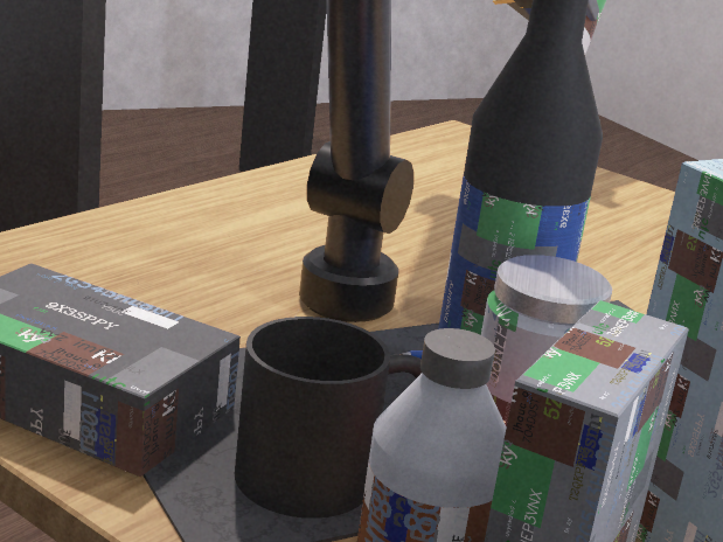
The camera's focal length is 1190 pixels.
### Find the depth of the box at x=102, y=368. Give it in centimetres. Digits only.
65

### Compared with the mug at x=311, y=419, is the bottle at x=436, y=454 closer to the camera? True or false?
True

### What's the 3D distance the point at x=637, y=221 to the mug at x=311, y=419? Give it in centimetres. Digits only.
62

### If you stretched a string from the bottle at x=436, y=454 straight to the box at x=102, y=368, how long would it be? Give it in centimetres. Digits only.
23

